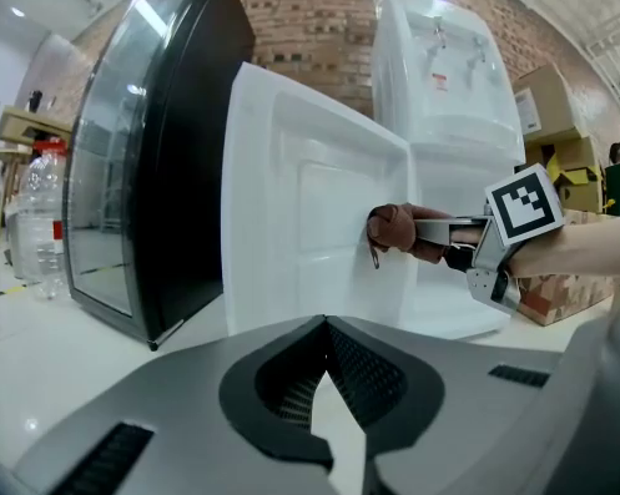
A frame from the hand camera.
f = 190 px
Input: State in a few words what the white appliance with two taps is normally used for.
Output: Dispensing drinking water
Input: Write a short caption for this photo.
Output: Gloved hand by an open white door
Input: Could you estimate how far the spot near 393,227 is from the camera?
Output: 0.245 m.
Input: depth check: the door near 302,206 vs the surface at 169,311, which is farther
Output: The surface at 169,311.
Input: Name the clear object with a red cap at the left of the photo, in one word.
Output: Bottle
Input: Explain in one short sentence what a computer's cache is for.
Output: A cache keeps frequently used data close at hand so it can be accessed faster.
